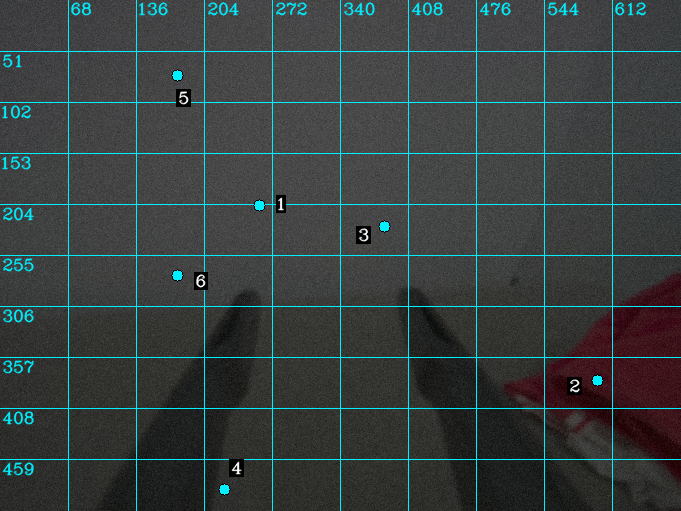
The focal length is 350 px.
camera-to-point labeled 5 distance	383 mm
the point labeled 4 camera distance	199 mm
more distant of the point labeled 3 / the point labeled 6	The point labeled 3
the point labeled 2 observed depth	253 mm
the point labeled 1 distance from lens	489 mm
